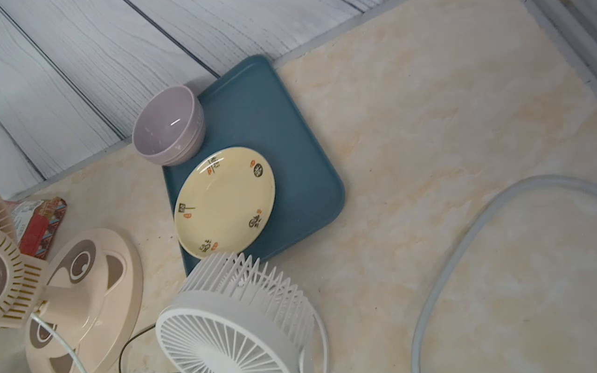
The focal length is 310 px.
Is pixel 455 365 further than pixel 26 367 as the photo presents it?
No

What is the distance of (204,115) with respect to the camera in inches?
19.04

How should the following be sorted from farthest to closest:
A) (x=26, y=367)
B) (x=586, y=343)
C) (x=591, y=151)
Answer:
(x=26, y=367)
(x=591, y=151)
(x=586, y=343)

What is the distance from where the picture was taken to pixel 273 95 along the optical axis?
17.90 inches

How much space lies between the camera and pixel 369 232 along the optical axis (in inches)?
13.18

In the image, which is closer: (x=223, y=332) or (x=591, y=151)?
(x=223, y=332)

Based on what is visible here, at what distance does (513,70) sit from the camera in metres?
0.356

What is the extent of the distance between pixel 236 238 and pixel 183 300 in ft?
0.495

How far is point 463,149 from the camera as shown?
1.115 ft

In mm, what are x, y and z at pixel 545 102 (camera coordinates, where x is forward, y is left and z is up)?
(333, -230, 73)

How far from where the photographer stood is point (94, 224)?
0.473 meters

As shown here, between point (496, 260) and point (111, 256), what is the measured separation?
1.453ft

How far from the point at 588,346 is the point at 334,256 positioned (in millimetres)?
195

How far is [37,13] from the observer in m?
0.391

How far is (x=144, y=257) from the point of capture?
410 mm

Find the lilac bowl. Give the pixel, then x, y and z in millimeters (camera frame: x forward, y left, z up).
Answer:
(168, 126), at (469, 204, 86)

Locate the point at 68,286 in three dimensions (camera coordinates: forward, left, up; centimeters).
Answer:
(39.8, 32.6, -13.2)

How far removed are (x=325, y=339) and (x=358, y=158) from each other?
0.186 metres
